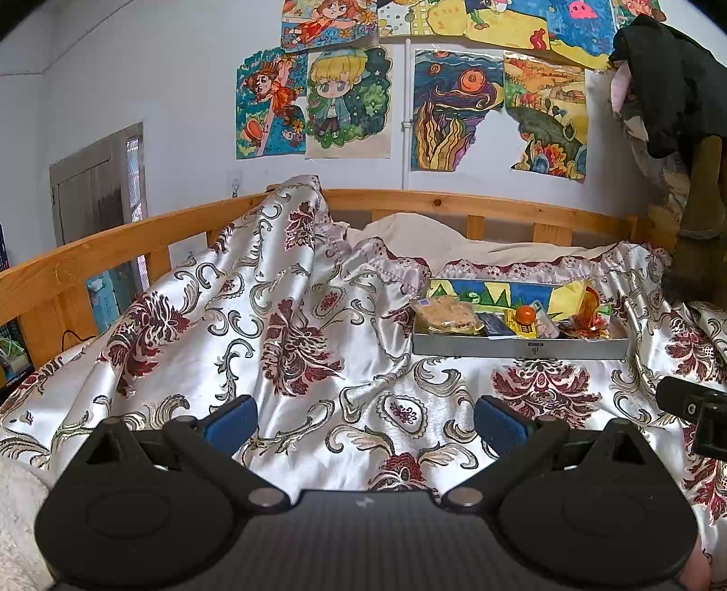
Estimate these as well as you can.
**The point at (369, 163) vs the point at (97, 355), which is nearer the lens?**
point at (97, 355)

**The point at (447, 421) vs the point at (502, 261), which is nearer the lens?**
point at (447, 421)

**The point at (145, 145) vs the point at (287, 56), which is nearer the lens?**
point at (287, 56)

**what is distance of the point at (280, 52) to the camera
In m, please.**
0.860

